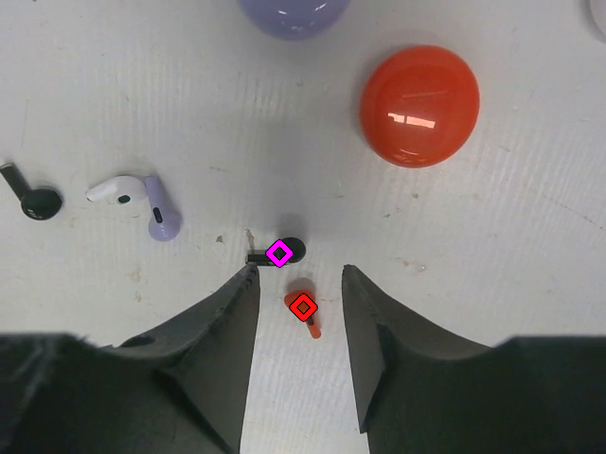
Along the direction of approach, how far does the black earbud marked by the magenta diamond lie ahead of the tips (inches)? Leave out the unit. 1.1
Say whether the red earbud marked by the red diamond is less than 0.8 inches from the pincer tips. no
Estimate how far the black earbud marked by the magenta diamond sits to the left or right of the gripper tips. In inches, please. left 0.4
